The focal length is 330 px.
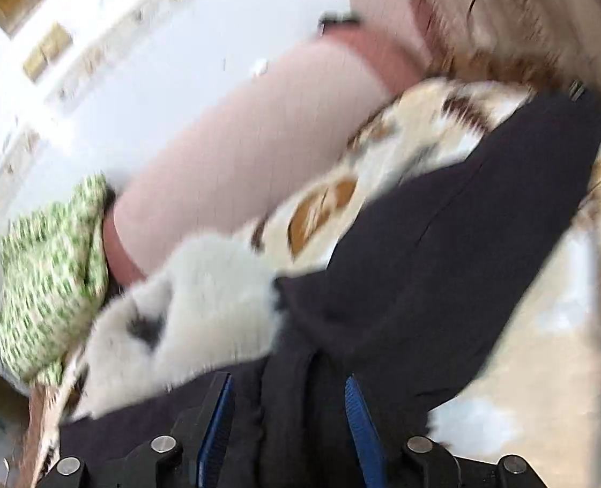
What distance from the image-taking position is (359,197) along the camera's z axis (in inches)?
17.61

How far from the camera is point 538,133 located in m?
0.25

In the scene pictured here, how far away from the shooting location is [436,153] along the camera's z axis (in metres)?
0.41

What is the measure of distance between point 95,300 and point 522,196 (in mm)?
725

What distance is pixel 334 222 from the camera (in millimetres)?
434

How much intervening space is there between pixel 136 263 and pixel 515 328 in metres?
0.68

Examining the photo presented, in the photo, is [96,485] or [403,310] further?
[403,310]

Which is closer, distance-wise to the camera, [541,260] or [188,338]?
[541,260]

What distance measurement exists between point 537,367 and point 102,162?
1.00 m

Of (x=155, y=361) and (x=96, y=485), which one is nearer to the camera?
(x=96, y=485)

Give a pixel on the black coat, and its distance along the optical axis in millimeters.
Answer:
[445, 268], 205 millimeters

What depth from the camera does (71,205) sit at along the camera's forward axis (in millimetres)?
726

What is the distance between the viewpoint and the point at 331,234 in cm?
41.7

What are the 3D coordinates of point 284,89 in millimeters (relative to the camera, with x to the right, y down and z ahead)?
(-28, -309, 606)

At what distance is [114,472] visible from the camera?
0.193 ft

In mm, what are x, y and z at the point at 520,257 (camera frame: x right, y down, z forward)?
(155, 4, 196)

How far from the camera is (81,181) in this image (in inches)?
31.47

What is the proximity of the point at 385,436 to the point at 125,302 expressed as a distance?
481mm
